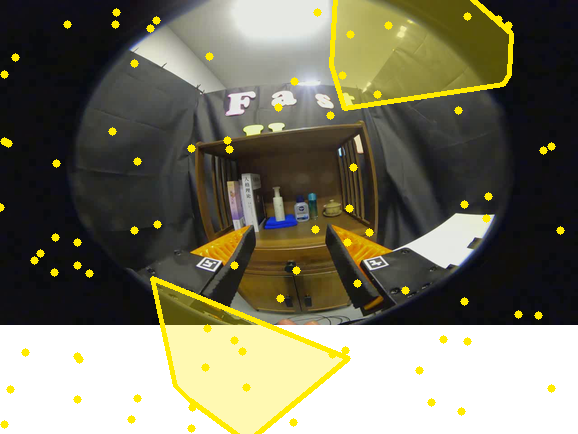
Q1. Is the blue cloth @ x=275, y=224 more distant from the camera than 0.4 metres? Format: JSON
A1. {"result": true}

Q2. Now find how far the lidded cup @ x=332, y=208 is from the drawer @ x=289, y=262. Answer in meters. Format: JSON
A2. {"result_m": 0.346}

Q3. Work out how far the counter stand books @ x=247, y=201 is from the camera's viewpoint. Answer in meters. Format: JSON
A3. {"result_m": 0.532}

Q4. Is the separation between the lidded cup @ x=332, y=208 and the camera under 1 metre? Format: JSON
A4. {"result": true}

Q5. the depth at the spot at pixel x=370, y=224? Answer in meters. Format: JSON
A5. {"result_m": 0.393}

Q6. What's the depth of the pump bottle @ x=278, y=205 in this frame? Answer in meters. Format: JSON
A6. {"result_m": 0.628}

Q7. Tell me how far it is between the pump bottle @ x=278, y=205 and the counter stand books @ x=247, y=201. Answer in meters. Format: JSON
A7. {"result_m": 0.153}

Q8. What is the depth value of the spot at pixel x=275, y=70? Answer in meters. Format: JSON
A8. {"result_m": 1.968}

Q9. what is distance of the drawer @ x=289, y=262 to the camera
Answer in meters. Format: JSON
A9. {"result_m": 0.351}

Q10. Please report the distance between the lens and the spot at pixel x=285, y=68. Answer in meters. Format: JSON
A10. {"result_m": 1.923}

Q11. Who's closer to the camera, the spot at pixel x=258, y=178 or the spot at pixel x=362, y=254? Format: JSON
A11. {"result": "spot at pixel x=362, y=254"}

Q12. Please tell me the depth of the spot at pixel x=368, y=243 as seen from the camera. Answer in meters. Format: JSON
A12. {"result_m": 0.095}

